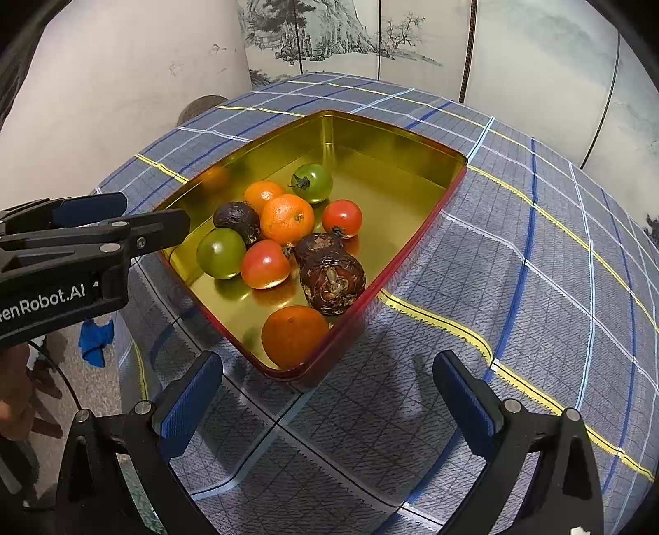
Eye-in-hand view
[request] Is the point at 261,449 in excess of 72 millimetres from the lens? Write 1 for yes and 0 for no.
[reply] 1
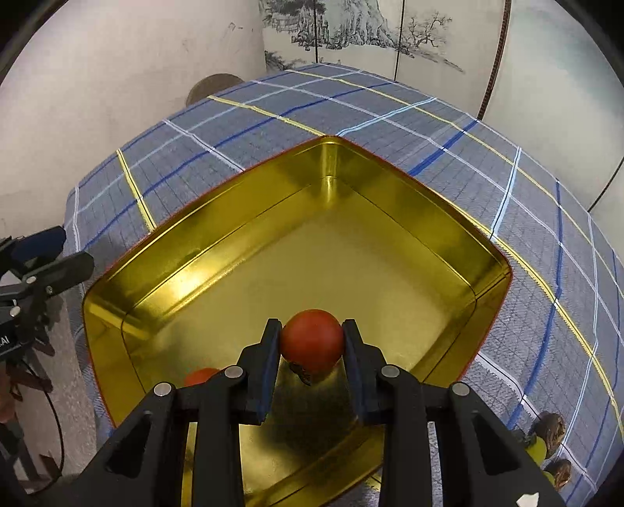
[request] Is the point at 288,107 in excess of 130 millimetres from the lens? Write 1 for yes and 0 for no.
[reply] 1
